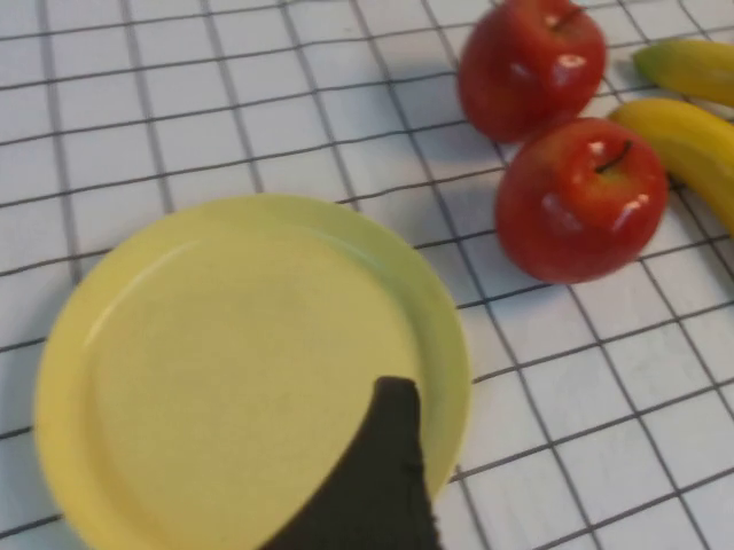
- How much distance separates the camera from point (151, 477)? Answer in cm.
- about 29.6 cm
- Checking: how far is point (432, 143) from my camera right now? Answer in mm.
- about 399 mm
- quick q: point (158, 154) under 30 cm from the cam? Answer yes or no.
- no
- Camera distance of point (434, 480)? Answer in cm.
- about 29.5 cm
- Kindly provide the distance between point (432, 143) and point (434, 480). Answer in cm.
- about 19.5 cm
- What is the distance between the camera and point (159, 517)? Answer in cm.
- about 28.8 cm
